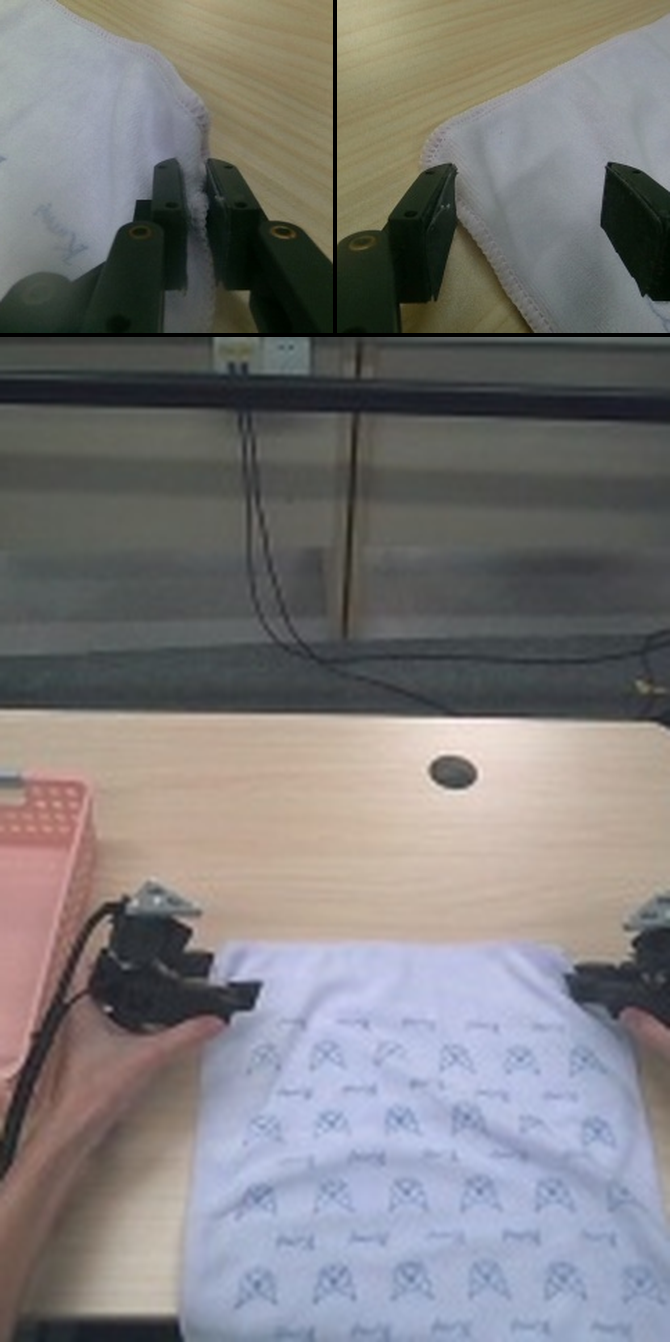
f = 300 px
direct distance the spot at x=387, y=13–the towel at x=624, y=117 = 0.14 m
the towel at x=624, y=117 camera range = 0.16 m
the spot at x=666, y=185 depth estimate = 0.14 m
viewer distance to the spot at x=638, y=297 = 0.11 m
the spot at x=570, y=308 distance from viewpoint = 0.11 m
